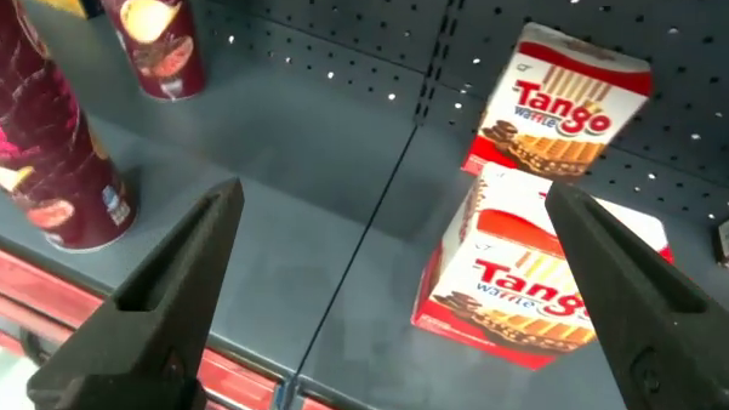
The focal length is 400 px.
camera range to the point at 97,64: 43.6 cm
farther-by the point at 503,238 vs the point at 616,359: 10.1 cm
point-to-point distance the point at 110,365–the point at 616,359: 10.0 cm
the point at 688,108 vs the point at 110,365 depth delta: 26.8 cm
